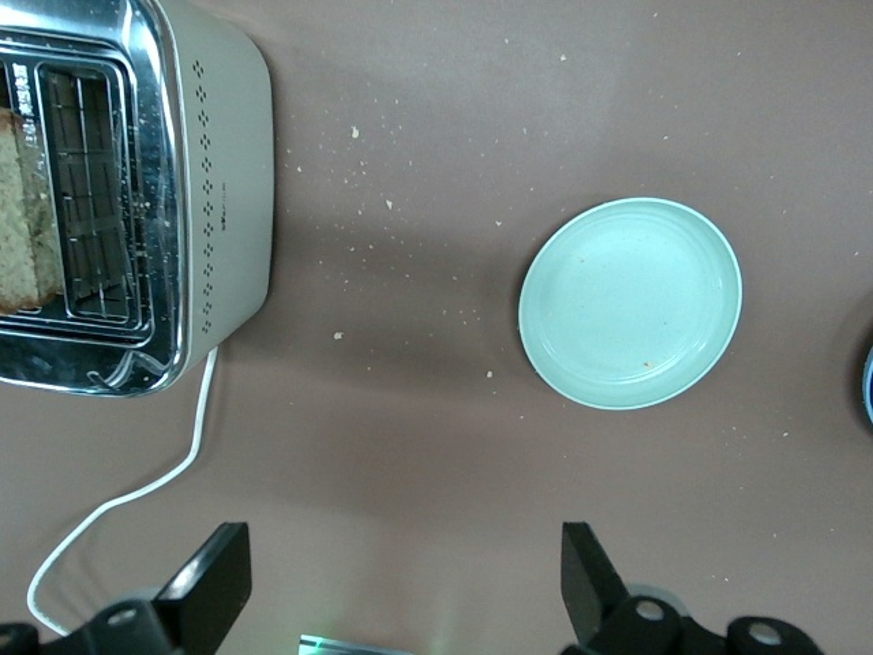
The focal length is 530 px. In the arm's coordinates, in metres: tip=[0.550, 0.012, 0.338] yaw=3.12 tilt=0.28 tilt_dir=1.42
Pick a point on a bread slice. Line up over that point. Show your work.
Bread slice: pixel (19, 220)
Where the gripper would land: (441, 267)
Error right in the picture ≈ -0.223 m
Error up in the picture ≈ 0.077 m
Picture right, in the arm's axes = (cos(yaw), sin(yaw)) = (cos(3.12), sin(3.12)) = (-1.000, 0.022)
Picture up, in the arm's axes = (-sin(yaw), cos(yaw)) = (-0.022, -1.000)
Move = error right × picture right + error up × picture up = -0.223 × (-1.000, 0.022) + 0.077 × (-0.022, -1.000) = (0.221, -0.082) m
Target = tip + move = (0.550, 0.012) + (0.221, -0.082) = (0.771, -0.070) m
Distance to move = √(0.221² + (-0.082)²) = 0.236 m
Lined up to begin with (within 0.02 m)? 0.236 ≥ 0.02, so no
